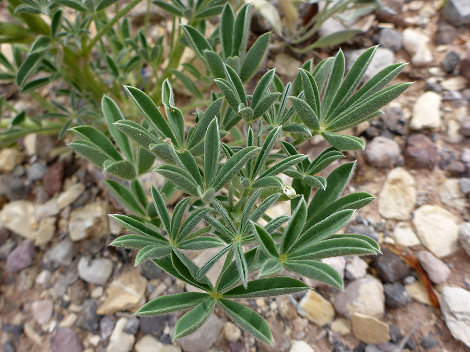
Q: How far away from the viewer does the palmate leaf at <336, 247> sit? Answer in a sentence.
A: The camera is 15.3 centimetres from the palmate leaf at <336, 247>.
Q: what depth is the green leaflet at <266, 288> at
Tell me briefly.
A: Roughly 16.6 centimetres from the viewpoint.
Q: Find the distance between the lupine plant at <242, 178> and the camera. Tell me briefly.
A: Approximately 17.2 centimetres.
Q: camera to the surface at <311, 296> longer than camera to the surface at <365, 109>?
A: Yes.
